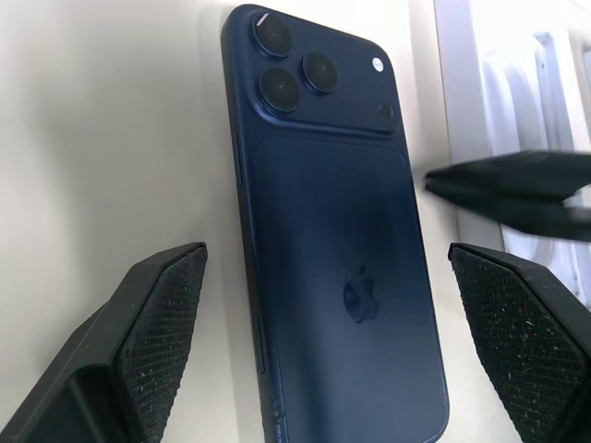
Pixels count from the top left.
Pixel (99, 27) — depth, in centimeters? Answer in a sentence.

I'd estimate 10.1 centimetres.

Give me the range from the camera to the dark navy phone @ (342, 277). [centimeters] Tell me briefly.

12.1 centimetres from the camera.

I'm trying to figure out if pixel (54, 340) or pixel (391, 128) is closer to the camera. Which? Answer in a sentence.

Pixel (54, 340) is closest.

